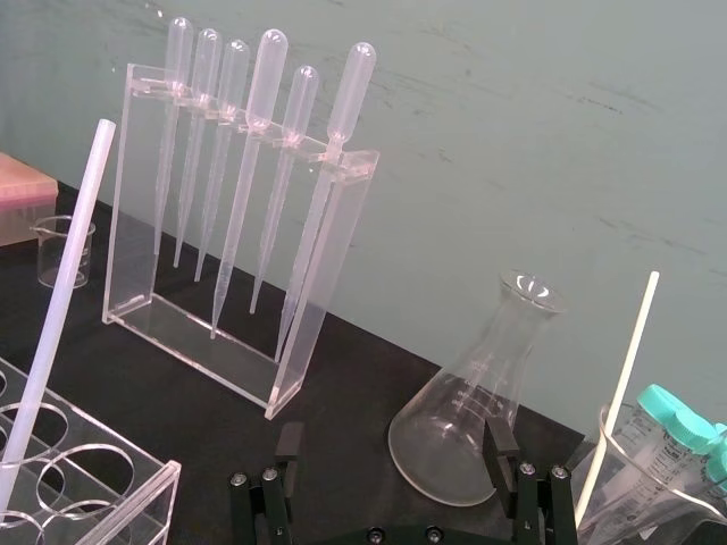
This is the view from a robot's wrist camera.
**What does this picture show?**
It shows a robot gripper over a black lab bench with a clear rack of plastic pipettes, a glass flask, beakers and capped tubes against a plain wall.

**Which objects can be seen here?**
There are plastic pipettes in a clear rack, a conical flask, glass beakers, tubes with teal caps, a clear rack with round holes, thin rods, a pinkish box and a black gripper.

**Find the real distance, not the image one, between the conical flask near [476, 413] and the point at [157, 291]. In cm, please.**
28.7

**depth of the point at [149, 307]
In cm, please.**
36.2

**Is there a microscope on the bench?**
No, there is no microscope in view.

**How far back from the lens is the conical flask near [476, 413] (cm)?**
26.5

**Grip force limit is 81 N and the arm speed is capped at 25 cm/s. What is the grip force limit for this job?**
81 N

